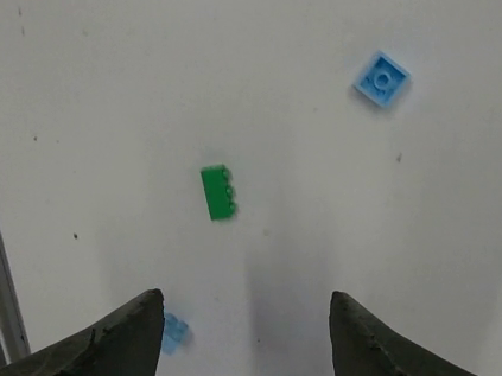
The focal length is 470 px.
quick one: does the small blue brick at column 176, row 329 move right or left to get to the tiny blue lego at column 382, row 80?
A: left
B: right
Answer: B: right
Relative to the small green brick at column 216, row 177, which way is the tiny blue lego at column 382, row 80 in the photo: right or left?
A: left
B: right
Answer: B: right
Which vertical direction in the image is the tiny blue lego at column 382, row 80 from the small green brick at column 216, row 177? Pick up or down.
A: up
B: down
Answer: A: up
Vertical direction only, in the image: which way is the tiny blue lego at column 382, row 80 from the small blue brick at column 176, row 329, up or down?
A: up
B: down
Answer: A: up
